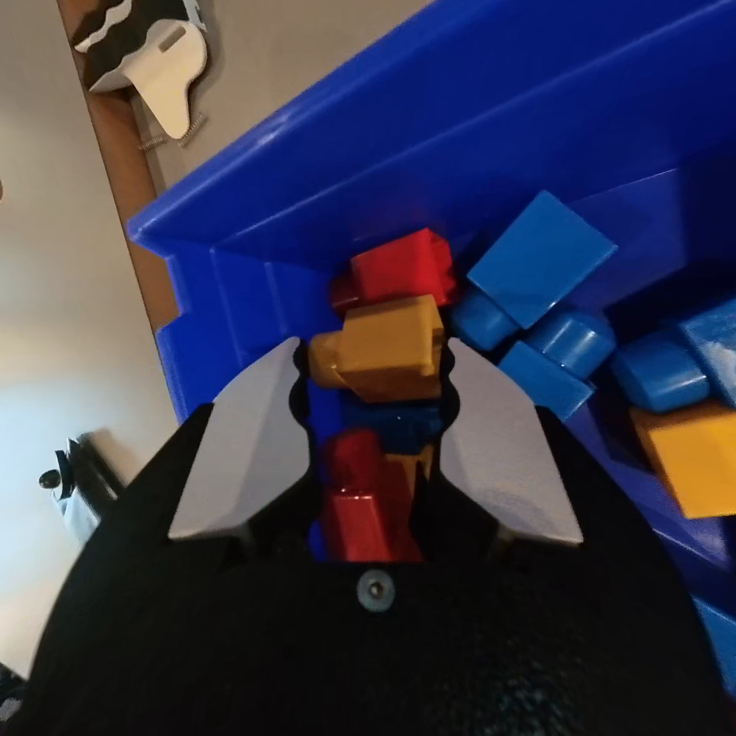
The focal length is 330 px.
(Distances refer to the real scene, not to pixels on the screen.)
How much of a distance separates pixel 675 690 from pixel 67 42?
392 millimetres

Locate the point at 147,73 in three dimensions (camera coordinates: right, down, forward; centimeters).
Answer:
(-14.1, -18.9, 20.9)

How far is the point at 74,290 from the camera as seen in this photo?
265mm

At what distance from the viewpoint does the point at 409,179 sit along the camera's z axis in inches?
3.87

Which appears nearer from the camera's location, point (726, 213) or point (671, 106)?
point (671, 106)

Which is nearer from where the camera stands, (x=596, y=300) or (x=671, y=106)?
(x=671, y=106)

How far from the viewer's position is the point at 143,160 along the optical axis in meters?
0.241

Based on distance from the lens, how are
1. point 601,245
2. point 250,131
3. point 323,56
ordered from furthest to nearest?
point 323,56, point 601,245, point 250,131

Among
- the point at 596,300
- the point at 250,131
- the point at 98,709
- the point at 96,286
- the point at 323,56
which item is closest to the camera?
the point at 98,709

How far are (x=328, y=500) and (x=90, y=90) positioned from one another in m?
0.303

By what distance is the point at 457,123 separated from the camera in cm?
7.8

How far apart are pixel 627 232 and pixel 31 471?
56.3cm

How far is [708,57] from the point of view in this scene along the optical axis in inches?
2.66

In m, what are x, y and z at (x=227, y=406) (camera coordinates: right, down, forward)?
(-0.039, 0.011, 0.091)

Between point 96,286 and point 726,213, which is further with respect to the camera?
point 96,286

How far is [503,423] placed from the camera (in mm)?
85

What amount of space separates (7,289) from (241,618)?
17.55 inches

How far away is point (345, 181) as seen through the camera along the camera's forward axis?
0.095m

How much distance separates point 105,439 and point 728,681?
389 millimetres

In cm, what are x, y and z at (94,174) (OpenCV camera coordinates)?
(-18.7, -13.4, 22.6)

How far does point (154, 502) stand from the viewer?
6.7cm

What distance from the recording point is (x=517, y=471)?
0.238 ft

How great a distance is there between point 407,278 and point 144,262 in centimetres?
20.0
